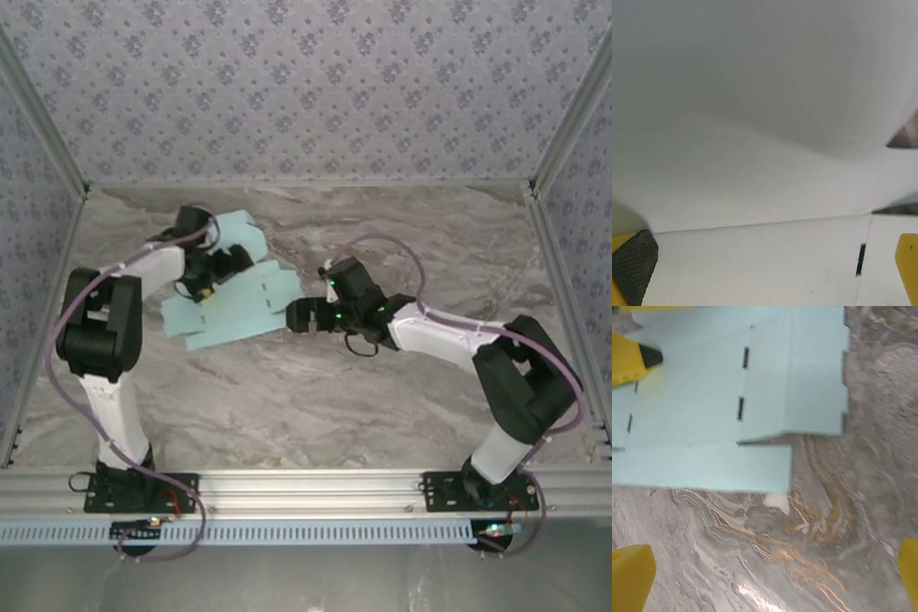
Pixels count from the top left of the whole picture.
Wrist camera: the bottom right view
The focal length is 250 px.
how far left right up down to get on the paper box @ (709, 402)
A. left by 2.3 inches; up by 0.9 inches
B. left by 2.3 inches; down by 0.9 inches
C. right by 2.3 inches; up by 0.9 inches
D. right by 2.3 inches; down by 0.9 inches

A

Estimate how much forward motion is left before the fingertips draw level with the paper box @ (709, 402).
A. 12.4 inches
B. 6.2 inches

B

